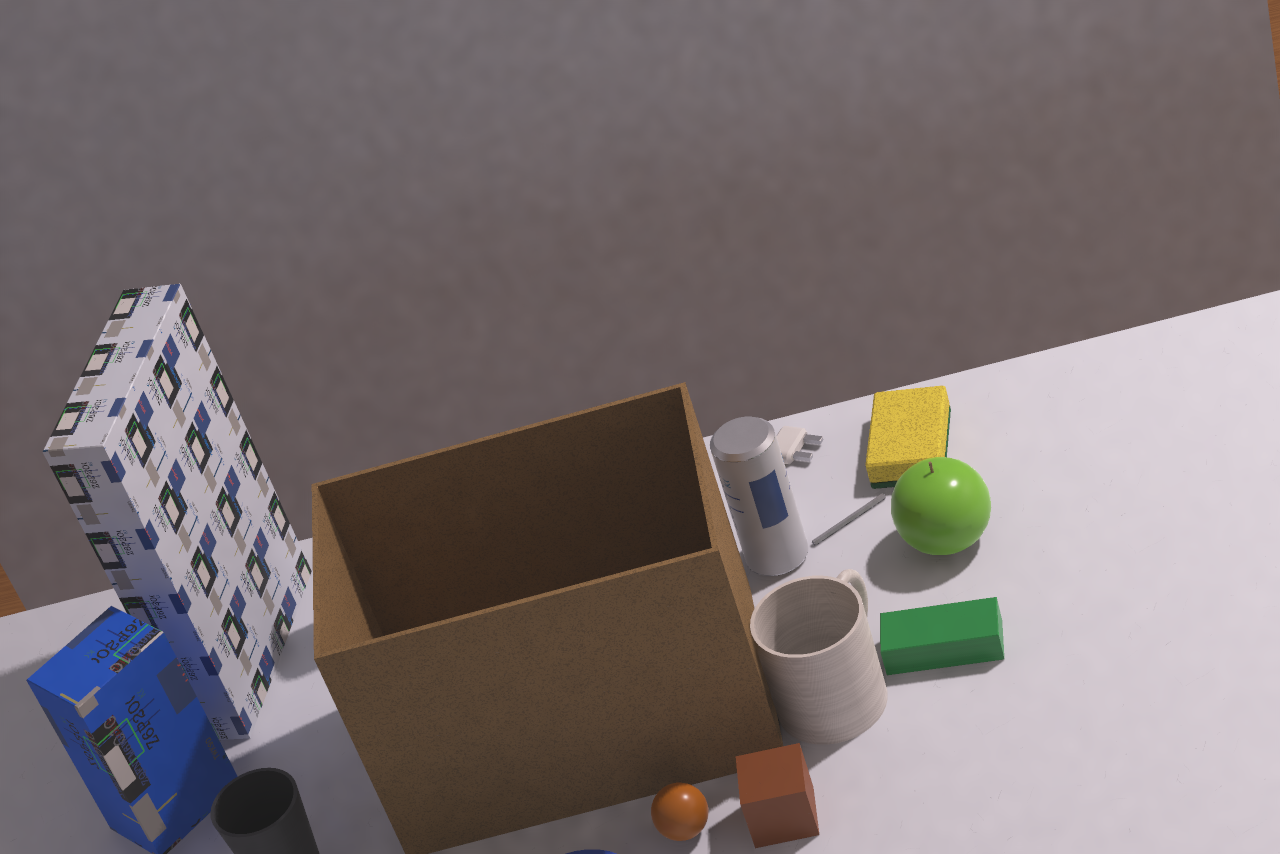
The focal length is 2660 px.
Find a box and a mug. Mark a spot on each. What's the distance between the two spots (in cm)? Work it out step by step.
Box: pixel (941, 636), depth ≈ 202.9 cm
Mug: pixel (829, 677), depth ≈ 196.8 cm
Offset in the image plane ≈ 9.4 cm
Depth offset = 202.9 − 196.8 = 6.1 cm
Straight-line distance = √(offset in the image plane² + depth offset²) = √(9.4² + 6.1²) = 11.2 cm
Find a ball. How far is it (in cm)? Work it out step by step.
Position in the image: (679, 811)
Opposite edges: (651, 812), (708, 812)
Size in the image = 708 − 651 = 57 px
Actual size ≈ 4.2 cm
Distance from the camera = focal length × actual size / size in the image = 2660 × 4.2 / 57 = 196.0 cm
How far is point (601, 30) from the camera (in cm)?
242.3
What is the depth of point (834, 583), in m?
2.01
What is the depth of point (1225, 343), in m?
2.25
